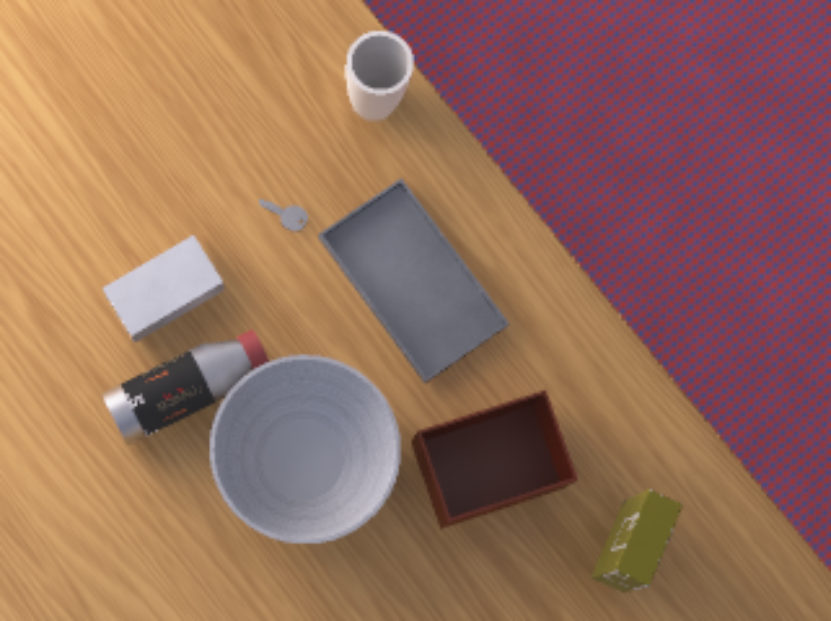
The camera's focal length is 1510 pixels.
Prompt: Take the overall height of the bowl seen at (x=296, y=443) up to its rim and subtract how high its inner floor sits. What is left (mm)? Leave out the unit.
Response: 58

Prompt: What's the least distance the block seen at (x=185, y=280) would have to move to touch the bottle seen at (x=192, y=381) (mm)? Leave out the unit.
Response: 29

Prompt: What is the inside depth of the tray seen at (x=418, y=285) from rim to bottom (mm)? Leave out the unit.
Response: 8

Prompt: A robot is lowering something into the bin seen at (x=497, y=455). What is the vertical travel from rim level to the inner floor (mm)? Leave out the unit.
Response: 49

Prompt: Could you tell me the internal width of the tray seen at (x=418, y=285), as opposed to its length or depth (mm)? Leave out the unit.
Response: 73

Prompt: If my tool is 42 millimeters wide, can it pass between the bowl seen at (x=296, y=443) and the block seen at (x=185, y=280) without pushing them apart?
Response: yes

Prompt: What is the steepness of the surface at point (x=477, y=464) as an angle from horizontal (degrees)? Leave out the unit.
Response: 0

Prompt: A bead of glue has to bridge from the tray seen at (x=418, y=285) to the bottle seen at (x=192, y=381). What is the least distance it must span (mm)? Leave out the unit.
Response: 85

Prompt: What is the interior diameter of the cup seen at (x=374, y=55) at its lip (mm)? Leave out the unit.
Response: 41

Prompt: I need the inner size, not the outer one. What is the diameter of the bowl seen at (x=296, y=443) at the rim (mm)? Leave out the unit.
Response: 128

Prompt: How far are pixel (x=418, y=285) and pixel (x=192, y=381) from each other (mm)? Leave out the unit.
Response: 190

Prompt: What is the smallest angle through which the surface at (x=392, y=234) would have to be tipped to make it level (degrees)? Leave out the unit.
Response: 0

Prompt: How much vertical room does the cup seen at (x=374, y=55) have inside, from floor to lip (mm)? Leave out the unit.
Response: 70

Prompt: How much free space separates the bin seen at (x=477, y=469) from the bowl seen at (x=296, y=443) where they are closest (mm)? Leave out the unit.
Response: 15

